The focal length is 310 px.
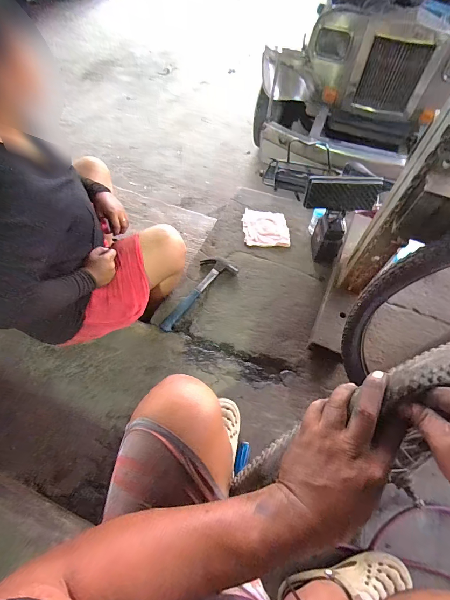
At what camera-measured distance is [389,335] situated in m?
1.017

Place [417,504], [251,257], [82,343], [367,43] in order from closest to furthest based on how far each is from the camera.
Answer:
1. [417,504]
2. [82,343]
3. [251,257]
4. [367,43]

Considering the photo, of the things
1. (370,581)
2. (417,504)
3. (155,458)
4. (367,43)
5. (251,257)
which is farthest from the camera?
(367,43)

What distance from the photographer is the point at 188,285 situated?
107.2 cm

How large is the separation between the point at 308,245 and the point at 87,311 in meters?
0.808

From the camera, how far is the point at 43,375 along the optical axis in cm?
94.2

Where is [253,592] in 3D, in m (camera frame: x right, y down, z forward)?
(0.037, 0.385, 0.402)

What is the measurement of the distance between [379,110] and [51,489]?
2598mm

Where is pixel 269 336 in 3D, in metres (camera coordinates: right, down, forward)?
(0.149, 0.122, 1.008)

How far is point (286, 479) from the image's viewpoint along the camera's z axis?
32.8 cm

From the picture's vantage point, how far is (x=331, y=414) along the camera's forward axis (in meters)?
0.332

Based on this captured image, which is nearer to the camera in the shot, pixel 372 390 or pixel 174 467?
pixel 372 390

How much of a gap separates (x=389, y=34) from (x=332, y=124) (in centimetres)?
54.1

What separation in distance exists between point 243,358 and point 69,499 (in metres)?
0.599

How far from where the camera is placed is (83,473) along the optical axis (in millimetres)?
821

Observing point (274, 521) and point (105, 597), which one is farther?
point (274, 521)

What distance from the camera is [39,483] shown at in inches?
30.80

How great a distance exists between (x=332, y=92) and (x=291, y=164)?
1130mm

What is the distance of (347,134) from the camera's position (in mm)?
2212

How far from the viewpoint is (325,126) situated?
86.54 inches

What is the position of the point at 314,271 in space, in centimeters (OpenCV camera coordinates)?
(32.4, -10.3, 110.8)

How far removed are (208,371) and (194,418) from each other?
56.6 cm

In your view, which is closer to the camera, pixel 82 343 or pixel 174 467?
pixel 174 467
